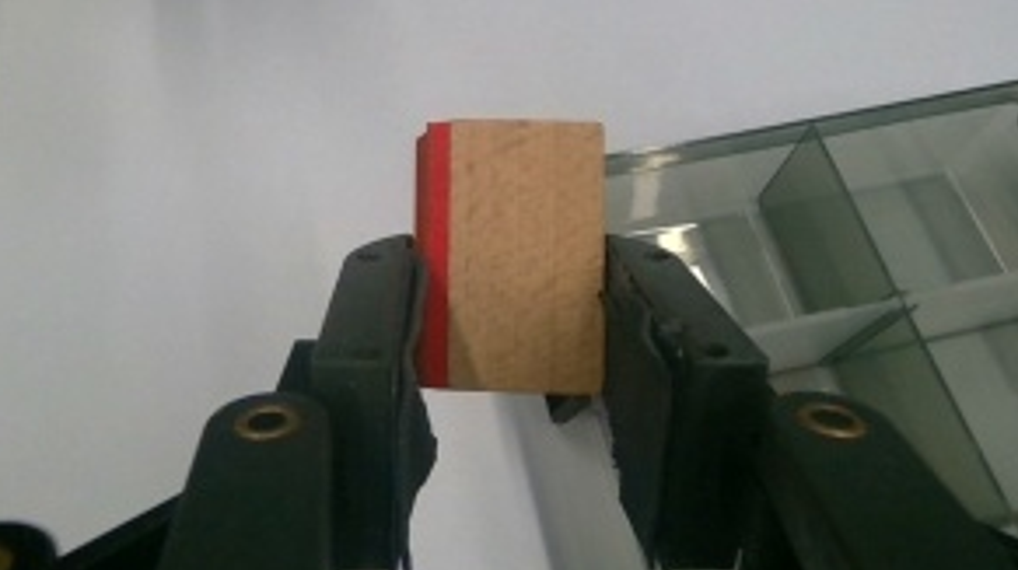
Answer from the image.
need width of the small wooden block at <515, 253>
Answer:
2 cm
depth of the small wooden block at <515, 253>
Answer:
8 cm
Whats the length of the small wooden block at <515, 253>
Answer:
3 cm
